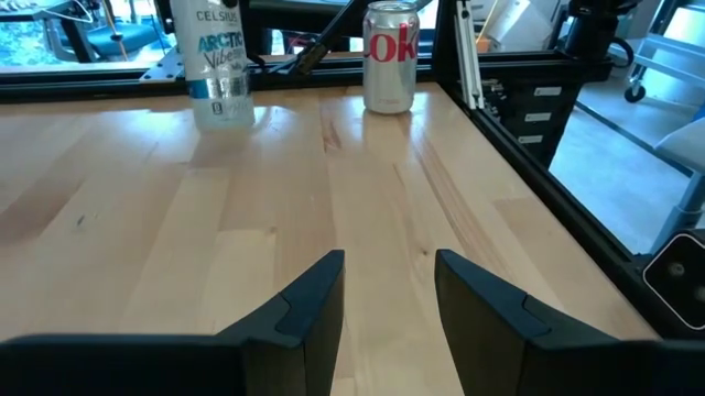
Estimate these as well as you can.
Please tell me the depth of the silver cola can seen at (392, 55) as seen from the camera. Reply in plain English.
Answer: 40.3 cm from the camera.
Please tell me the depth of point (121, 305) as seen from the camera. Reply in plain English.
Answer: 23.2 cm from the camera.
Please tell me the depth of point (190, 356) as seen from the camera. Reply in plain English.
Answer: 3.5 cm from the camera.
